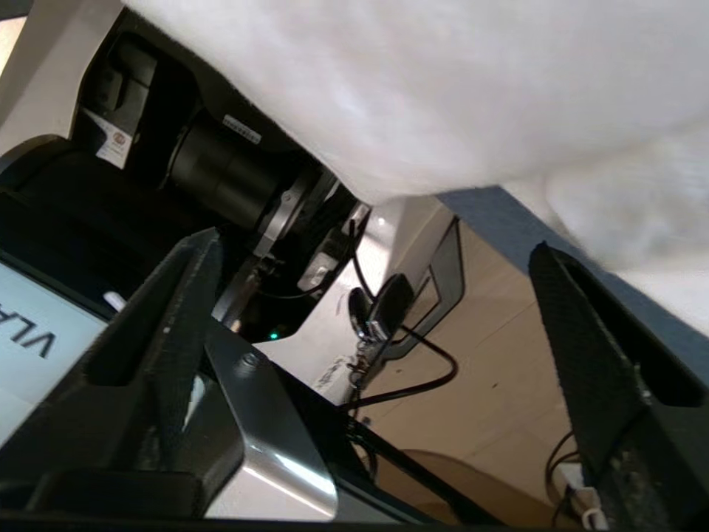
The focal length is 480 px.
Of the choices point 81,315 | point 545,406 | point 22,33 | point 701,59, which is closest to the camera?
point 701,59

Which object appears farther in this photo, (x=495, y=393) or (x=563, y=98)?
(x=495, y=393)

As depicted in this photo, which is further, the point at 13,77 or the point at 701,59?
the point at 13,77

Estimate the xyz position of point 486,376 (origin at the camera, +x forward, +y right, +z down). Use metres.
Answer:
(0.943, 0.257, 0.217)

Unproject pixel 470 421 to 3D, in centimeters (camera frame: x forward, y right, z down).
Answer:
(101.6, 24.4, 33.0)

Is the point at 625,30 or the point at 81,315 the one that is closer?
the point at 625,30

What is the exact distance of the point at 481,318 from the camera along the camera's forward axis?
0.870 m

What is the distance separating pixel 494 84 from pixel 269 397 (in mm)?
186

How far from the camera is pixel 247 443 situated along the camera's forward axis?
0.210 m

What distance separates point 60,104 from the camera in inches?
18.29

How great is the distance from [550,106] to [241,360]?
19.6cm

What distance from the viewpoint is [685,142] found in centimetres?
10.2

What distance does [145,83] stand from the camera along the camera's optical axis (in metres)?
0.447

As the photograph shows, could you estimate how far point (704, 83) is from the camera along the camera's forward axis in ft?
0.299

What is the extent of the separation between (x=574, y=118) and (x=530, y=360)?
87.3 cm

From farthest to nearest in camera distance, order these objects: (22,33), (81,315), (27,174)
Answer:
(22,33) → (27,174) → (81,315)

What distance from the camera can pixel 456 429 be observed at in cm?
103.9

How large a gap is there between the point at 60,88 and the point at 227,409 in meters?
0.410

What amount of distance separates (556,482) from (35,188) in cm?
114.6

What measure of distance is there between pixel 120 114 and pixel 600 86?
1.574 feet

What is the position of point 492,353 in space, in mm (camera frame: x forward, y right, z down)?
(908, 260, 166)

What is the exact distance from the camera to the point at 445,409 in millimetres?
1015

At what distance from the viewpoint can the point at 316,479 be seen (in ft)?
0.699
